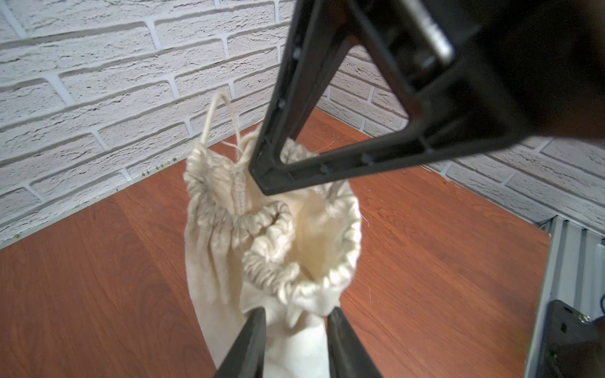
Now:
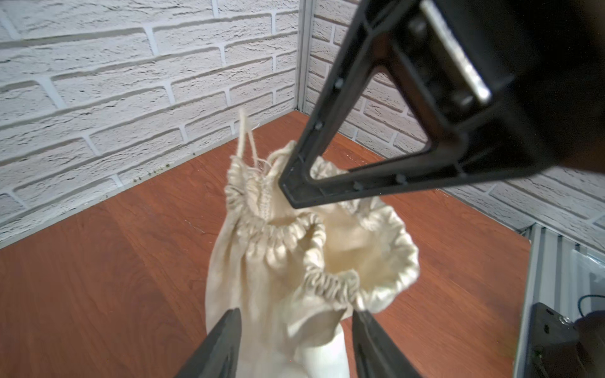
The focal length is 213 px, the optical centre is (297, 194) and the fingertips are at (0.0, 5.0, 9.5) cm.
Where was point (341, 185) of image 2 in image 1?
[308, 168]
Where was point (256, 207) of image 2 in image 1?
[229, 196]
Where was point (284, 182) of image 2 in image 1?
[254, 168]
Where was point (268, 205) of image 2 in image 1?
[243, 194]
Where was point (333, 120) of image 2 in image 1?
[297, 97]
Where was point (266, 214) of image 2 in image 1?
[242, 203]
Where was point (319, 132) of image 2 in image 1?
[282, 110]
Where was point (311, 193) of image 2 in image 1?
[280, 179]
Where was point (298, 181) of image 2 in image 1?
[267, 167]
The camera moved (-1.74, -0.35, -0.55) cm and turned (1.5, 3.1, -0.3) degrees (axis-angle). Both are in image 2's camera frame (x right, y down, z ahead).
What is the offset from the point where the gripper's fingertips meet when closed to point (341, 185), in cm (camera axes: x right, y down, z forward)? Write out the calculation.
Same point in image 1: (308, 168)
Lens distortion: small
With the camera's turn undone = (308, 168) rotated by (-1.5, -3.1, 0.3) degrees = (297, 174)
Parallax in x = 297 − 341 = -44 px
Pixels from centre = 297 − 297 = 0 px
Depth = (focal length × move right − pixels from centre × move ahead) / parallax = (213 × (-1.74) − 0 × (-0.55)) / (-44) = (-370.62 − 0) / (-44) = -370.62 / (-44) = 8.4 cm
Right of the camera = (x − centre x) × depth / focal length = (341 − 297) × 8.4 / 213 = 1.7 cm
Down from the camera = (y − centre y) × depth / focal length = (185 − 194) × 8.4 / 213 = -0.4 cm
From the fingertips = (right, down, depth) − fingertips = (1.7, -0.4, 8.4) − (0.0, 5.0, 9.5) = (1.7, -5.4, -1.1) cm
Between the fingers? no
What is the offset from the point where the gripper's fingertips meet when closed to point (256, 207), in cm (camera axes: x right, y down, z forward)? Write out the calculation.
Same point in image 1: (229, 196)
Lens distortion: small
With the camera's turn undone = (229, 196) rotated by (-1.5, -3.1, 0.3) degrees = (216, 201)
Parallax in x = 216 − 256 = -40 px
Pixels from centre = 216 − 297 = -81 px
Depth = (focal length × move right − pixels from centre × move ahead) / parallax = (213 × (-1.74) − (-81) × (-0.55)) / (-40) = (-370.62 − 44.55) / (-40) = -415.17 / (-40) = 10.4 cm
Right of the camera = (x − centre x) × depth / focal length = (256 − 297) × 10.4 / 213 = -2.0 cm
Down from the camera = (y − centre y) × depth / focal length = (207 − 194) × 10.4 / 213 = 0.6 cm
From the fingertips = (right, down, depth) − fingertips = (-2.0, 0.6, 10.4) − (0.0, 5.0, 9.5) = (-2.0, -4.4, 0.9) cm
Between the fingers? no
